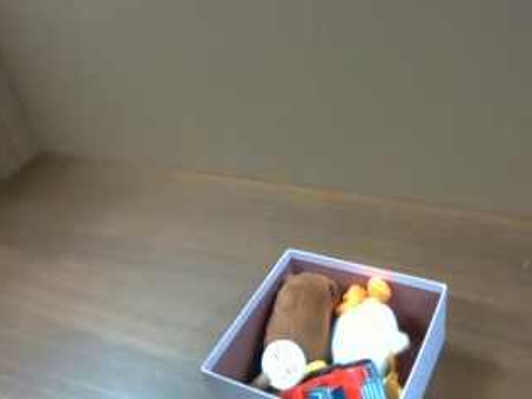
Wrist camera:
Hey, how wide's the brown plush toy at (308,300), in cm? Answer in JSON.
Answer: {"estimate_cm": 6.6}
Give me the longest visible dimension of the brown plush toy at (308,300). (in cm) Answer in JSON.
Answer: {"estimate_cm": 12.4}
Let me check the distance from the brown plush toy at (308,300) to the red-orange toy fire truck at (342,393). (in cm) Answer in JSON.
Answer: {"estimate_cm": 12.1}
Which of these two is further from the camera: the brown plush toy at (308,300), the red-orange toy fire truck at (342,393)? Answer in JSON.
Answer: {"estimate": "brown plush toy"}
